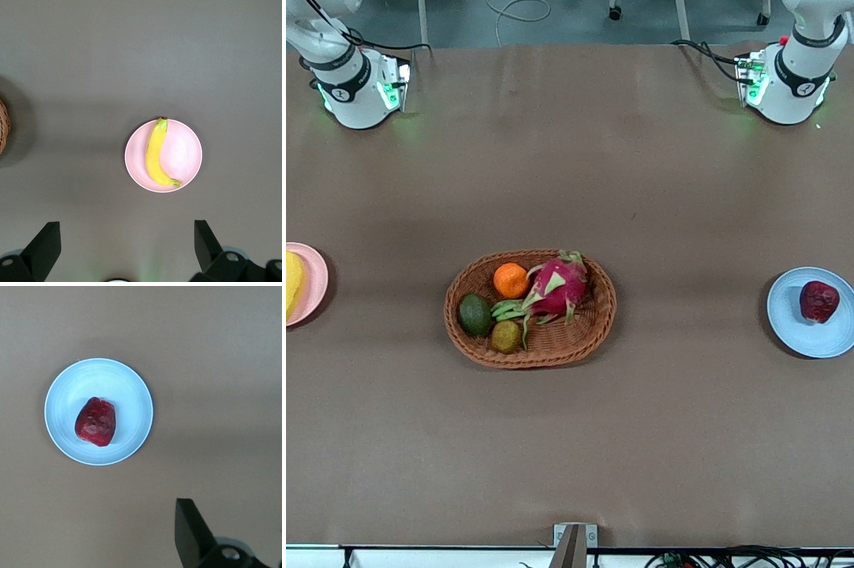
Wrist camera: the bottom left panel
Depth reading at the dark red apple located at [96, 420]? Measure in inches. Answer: 21.4
